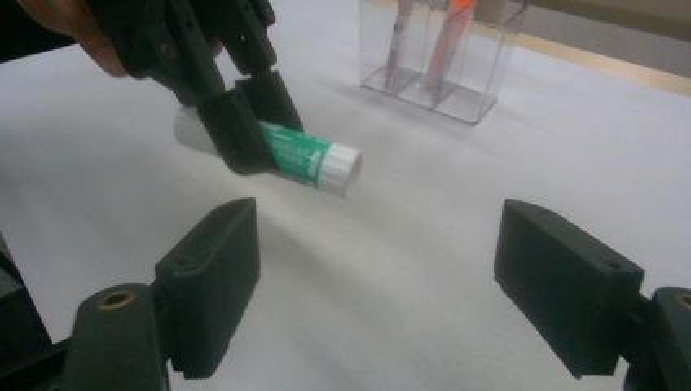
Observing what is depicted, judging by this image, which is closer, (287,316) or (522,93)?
(287,316)

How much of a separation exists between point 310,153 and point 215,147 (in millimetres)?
45

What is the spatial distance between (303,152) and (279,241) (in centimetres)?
8.3

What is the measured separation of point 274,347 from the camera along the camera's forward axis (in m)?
0.182

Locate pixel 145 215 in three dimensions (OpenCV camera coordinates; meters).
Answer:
(-0.138, 0.014, 0.245)

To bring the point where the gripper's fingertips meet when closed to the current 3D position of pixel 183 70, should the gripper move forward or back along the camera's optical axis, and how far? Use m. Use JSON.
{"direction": "forward", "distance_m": 0.023}

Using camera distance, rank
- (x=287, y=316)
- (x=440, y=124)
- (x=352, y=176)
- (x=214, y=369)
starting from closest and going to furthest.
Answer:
(x=214, y=369) < (x=352, y=176) < (x=287, y=316) < (x=440, y=124)

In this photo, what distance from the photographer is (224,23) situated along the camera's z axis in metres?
0.172

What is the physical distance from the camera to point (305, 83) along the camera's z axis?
36.6 centimetres

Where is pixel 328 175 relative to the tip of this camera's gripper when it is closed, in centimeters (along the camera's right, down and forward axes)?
(-1.7, -1.6, 5.3)

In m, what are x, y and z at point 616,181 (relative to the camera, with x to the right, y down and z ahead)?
(0.203, -0.010, 0.263)

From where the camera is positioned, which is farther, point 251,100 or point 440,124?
point 440,124

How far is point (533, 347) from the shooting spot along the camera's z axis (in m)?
0.180

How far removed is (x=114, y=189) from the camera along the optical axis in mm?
263

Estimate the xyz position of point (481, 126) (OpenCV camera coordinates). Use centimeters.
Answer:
(12.0, -6.1, 31.2)

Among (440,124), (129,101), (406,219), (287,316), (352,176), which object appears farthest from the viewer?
(129,101)

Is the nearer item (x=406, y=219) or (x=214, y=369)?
(x=214, y=369)

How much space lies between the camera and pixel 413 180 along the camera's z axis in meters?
0.266

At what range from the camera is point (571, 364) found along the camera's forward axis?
0.240ft

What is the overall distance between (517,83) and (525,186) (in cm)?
15.5

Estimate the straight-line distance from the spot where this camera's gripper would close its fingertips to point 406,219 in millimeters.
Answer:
132

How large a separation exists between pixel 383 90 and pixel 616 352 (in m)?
0.309

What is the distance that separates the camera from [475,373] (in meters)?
0.172

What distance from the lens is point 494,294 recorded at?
20.1 cm

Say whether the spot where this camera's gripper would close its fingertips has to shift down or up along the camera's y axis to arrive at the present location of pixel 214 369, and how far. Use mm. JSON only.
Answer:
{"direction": "down", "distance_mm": 28}

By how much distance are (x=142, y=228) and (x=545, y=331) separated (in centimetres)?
24.0

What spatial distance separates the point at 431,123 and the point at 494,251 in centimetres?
14.0
